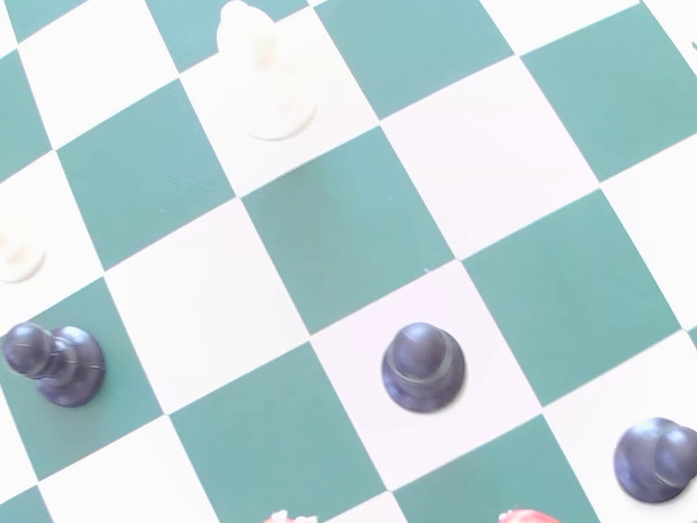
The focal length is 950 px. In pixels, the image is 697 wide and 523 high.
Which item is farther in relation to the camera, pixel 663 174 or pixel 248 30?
pixel 663 174

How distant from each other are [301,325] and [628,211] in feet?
0.256

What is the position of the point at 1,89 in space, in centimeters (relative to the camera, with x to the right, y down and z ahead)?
(-9.4, -4.8, 23.3)

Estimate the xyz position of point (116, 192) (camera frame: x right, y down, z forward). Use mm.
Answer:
(-56, -17, 221)

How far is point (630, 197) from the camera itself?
8.17 inches

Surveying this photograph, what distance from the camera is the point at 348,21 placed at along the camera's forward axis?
226mm

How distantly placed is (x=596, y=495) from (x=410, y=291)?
6.0 centimetres

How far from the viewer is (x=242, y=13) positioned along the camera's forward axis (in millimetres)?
186

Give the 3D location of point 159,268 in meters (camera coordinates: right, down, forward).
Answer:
(-0.044, 0.001, 0.215)

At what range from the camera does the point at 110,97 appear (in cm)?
22.8

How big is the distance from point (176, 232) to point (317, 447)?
0.060 m

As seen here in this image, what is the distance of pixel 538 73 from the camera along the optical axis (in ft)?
0.712

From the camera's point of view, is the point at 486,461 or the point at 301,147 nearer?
the point at 486,461

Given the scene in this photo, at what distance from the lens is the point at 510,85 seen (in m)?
0.217

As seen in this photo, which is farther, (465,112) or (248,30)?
(465,112)

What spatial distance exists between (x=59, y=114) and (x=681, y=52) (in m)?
0.156

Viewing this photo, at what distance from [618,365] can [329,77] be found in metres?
0.095

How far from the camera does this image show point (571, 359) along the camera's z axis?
200 mm

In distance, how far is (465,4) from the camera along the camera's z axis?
0.733ft

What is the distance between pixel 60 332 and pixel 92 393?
0.051 ft

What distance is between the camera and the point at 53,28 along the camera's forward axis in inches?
9.29
